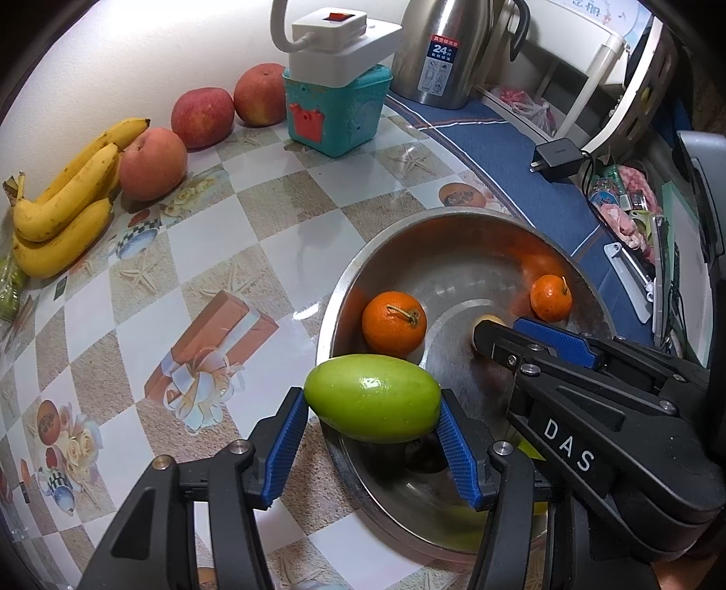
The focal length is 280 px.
Can you estimate how long the green oval fruit at pixel (x=374, y=398) is in centimeters?
Answer:
5.3 cm
How far off is the steel bowl at pixel (x=470, y=263) from the green oval fruit at pixel (x=374, y=398) in centimeters?
Answer:
14.6 cm
Which has the larger depth value, the green oval fruit at pixel (x=374, y=398) or the steel bowl at pixel (x=470, y=263)?
Answer:
the steel bowl
